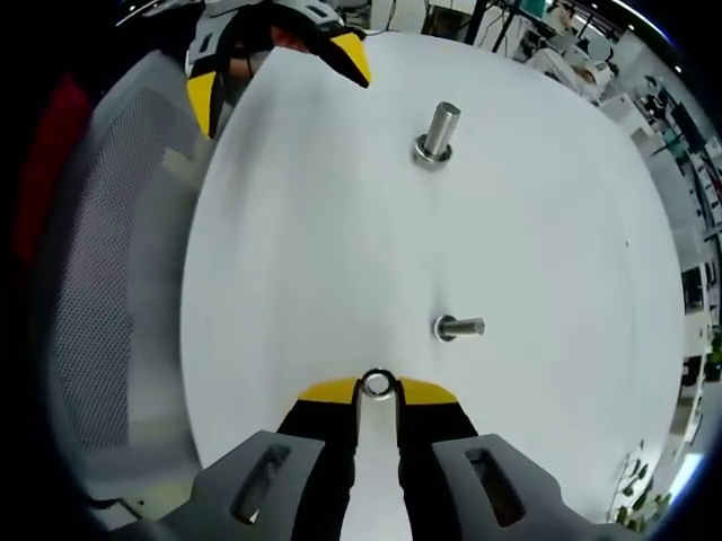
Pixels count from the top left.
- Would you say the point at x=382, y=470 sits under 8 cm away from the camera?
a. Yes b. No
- b.
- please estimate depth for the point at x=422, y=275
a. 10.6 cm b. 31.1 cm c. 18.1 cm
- c.
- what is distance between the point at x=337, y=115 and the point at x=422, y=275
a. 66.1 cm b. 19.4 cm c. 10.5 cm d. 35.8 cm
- b.
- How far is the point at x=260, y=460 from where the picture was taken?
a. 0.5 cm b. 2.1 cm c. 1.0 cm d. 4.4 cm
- d.
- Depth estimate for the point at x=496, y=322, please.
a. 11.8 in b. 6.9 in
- b.
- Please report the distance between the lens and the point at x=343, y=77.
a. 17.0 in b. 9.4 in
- b.
